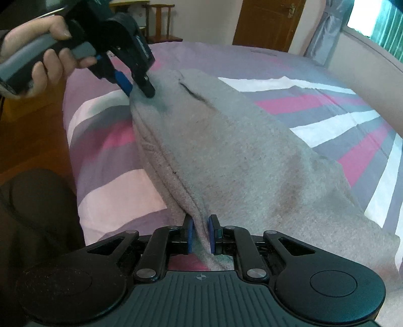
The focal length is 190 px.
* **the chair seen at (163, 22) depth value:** 145.3 centimetres
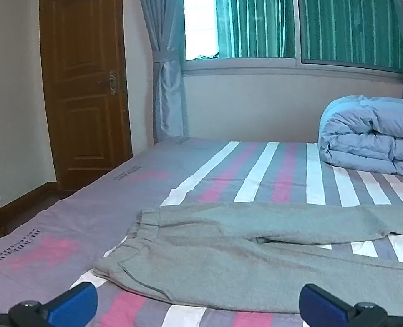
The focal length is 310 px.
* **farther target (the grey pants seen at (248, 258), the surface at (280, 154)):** the surface at (280, 154)
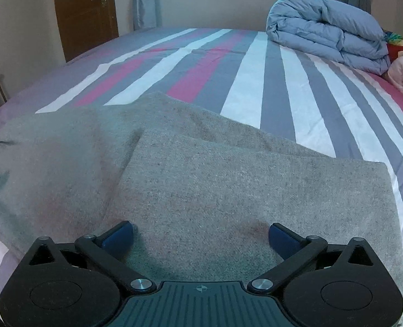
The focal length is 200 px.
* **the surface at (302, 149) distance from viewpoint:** 18.7 centimetres
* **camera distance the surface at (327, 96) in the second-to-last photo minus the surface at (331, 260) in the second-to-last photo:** 127.5 centimetres
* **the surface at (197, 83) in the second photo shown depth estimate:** 200.9 centimetres
